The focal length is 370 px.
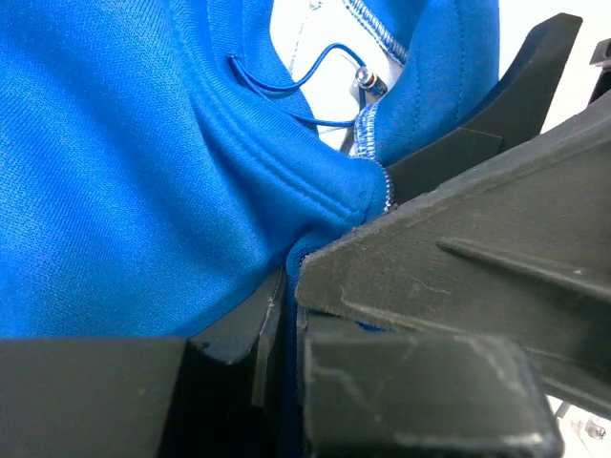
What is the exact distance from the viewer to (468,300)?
0.085 m

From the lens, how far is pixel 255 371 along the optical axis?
7.6cm

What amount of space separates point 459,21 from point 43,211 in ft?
0.587

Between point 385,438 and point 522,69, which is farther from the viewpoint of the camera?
point 522,69

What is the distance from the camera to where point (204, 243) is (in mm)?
135

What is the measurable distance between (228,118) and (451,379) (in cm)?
12.0

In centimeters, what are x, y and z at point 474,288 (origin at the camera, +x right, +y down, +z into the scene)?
(3.9, 1.3, 8.4)

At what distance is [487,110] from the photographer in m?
0.139

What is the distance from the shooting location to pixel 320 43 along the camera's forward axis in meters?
0.182

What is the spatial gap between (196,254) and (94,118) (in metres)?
0.055

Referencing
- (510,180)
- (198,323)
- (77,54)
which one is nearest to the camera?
(510,180)

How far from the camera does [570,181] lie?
74 mm

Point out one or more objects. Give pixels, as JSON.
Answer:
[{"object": "zipper teeth", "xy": [389, 203]}]

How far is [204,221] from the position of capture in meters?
0.133

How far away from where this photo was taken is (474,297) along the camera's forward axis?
0.277 ft

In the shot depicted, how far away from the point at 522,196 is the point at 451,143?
0.071 m

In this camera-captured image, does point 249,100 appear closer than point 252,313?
No

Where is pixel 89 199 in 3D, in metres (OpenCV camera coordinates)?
(-0.069, -0.010, 0.121)
